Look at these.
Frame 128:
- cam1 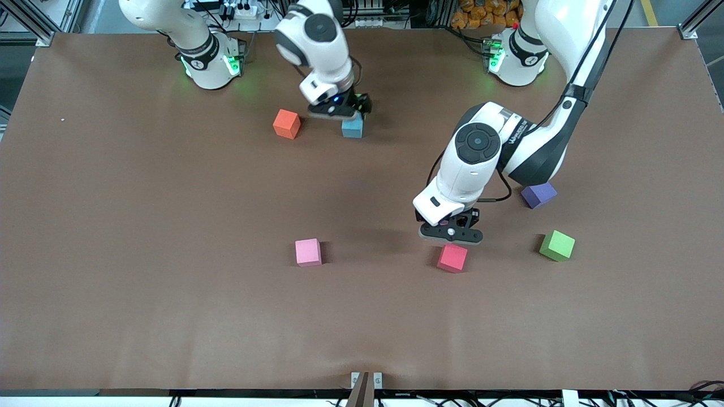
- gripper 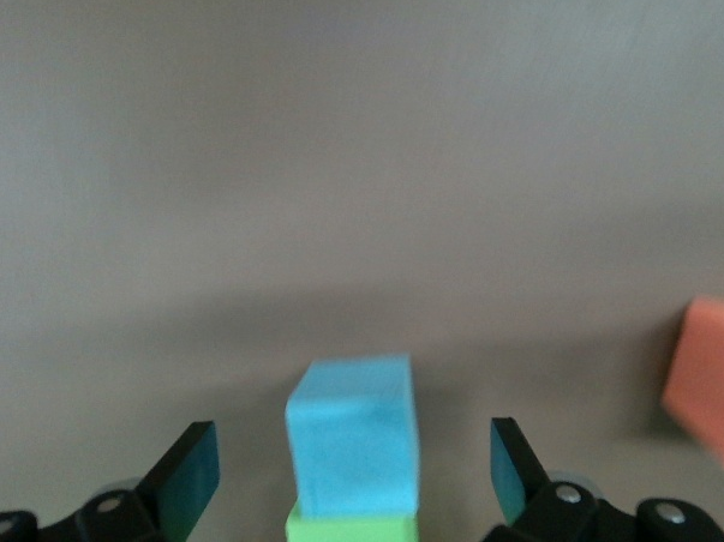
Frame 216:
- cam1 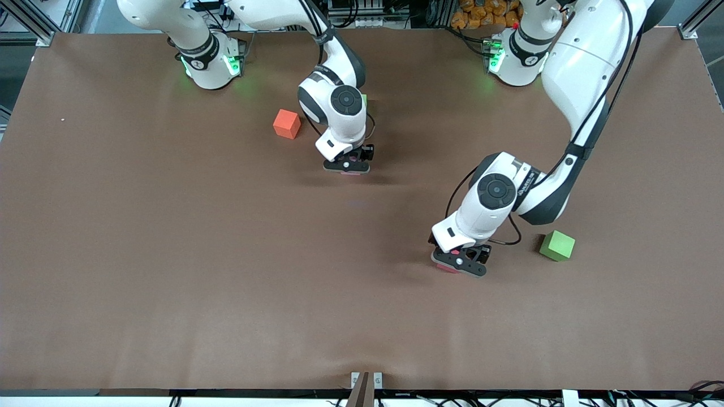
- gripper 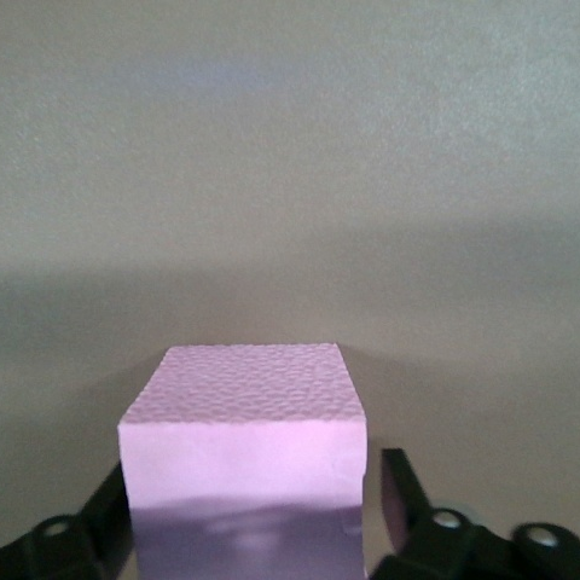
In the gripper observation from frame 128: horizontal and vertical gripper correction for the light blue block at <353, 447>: left: 4 mm, down: 34 mm
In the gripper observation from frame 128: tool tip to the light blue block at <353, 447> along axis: 45 mm
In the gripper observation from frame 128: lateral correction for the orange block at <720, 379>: right
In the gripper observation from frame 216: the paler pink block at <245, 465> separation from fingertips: 61 mm
